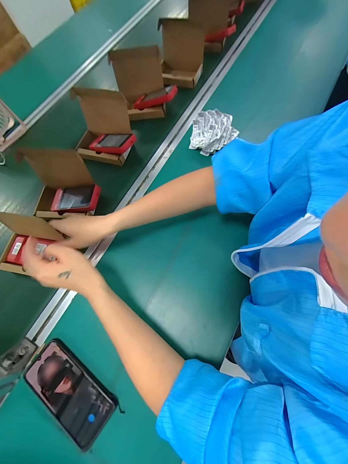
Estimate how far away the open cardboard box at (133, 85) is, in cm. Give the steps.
Opposite edges: (133, 47), (142, 120)
True span across the line of sight: about 21.0 cm
Apparent span = sqrt((142 - 133)^2 + (120 - 47)^2) = 74 px
Focal length: about 200 px
Distance = focal length * true span / apparent span = 200 * 21.0 / 74 = 56.8 cm
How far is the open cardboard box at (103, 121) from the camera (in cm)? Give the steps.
Opposite edges: (101, 89), (101, 162)
True span across the line of sight: about 18.3 cm
Apparent span = 162 - 89 = 73 px
Distance = focal length * true span / apparent span = 200 * 18.3 / 73 = 50.1 cm
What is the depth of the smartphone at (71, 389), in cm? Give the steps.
Opposite edges: (36, 358), (103, 428)
True span across the line of sight: about 16.4 cm
Apparent span = sqrt((103 - 36)^2 + (428 - 358)^2) = 97 px
Distance = focal length * true span / apparent span = 200 * 16.4 / 97 = 33.8 cm
